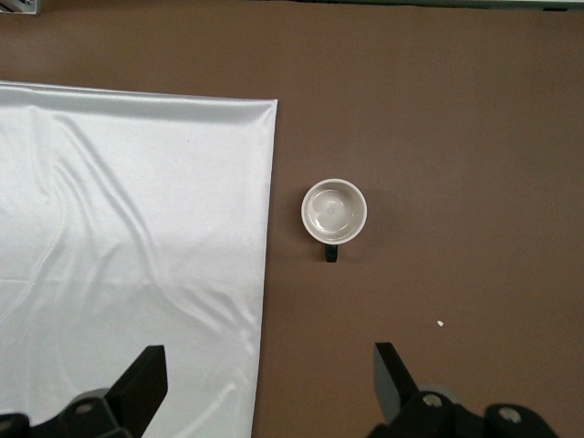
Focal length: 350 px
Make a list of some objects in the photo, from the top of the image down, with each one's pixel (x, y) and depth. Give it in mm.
1. white mug: [334, 211]; 589 mm
2. white satin cloth: [130, 223]; 607 mm

